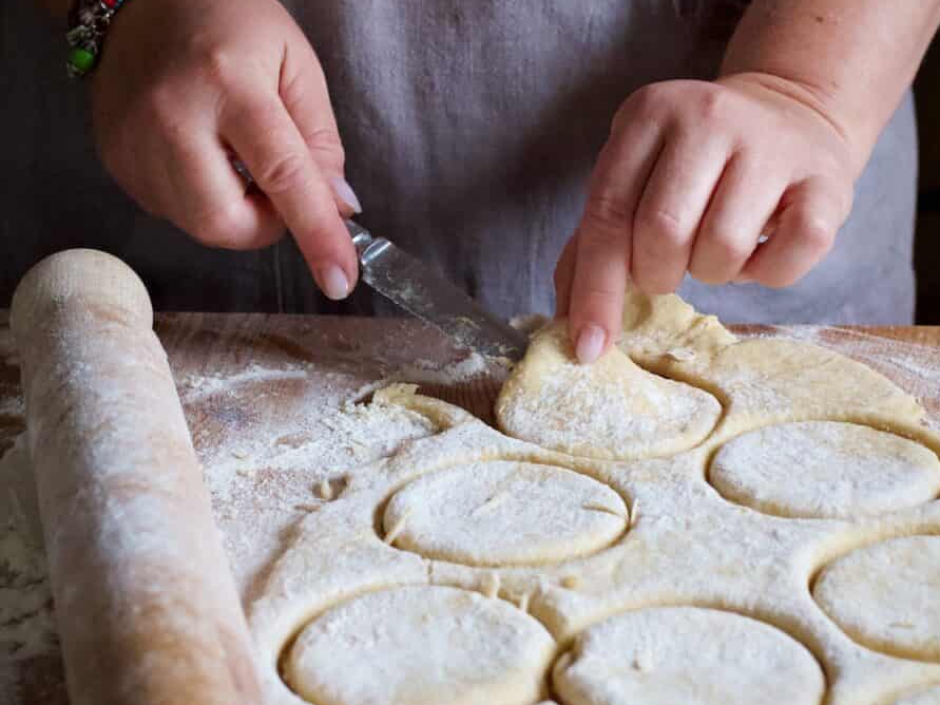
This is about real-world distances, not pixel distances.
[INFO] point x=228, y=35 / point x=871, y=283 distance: 325 millimeters
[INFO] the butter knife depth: 706 millimeters
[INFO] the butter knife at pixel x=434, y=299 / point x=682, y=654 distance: 197 millimeters
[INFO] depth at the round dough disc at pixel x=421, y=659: 559 millimeters
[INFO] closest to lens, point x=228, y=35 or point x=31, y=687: point x=31, y=687
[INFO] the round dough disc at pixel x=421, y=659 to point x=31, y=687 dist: 113 millimeters
